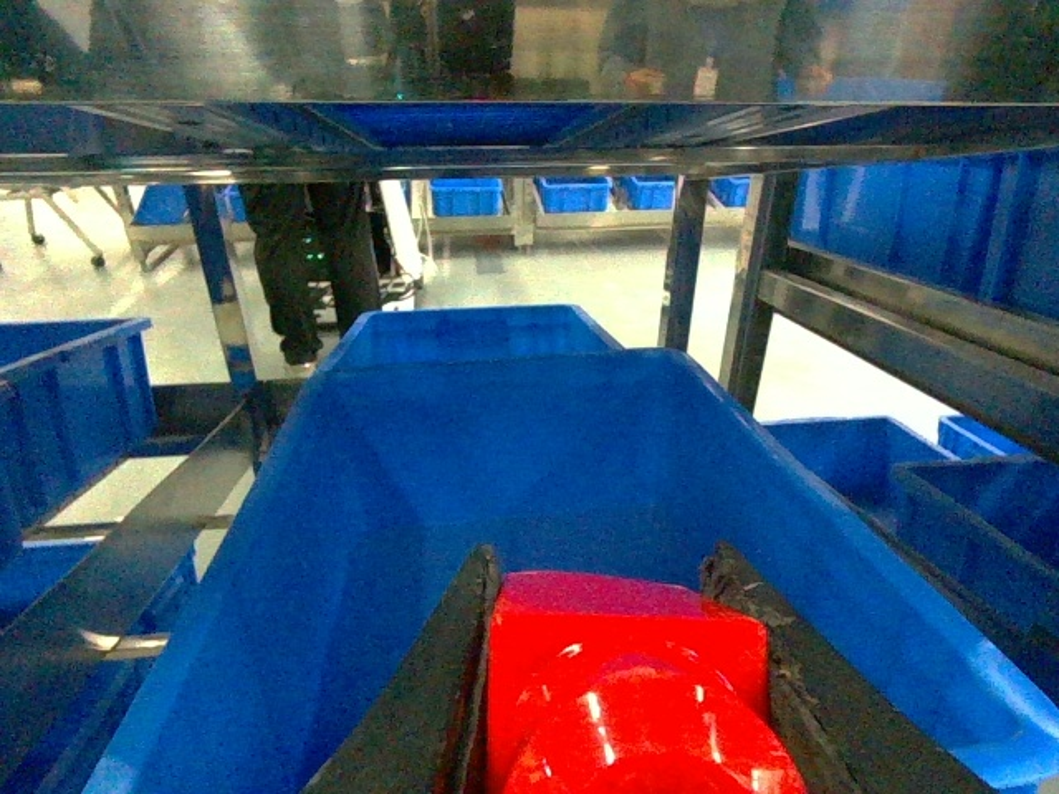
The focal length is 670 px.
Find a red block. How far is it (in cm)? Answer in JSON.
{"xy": [631, 685], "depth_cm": 6.6}
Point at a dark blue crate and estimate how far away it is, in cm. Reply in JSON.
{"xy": [75, 392], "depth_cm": 76.7}
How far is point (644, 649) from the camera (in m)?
0.072
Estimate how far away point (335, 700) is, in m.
0.441
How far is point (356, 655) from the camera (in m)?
0.479
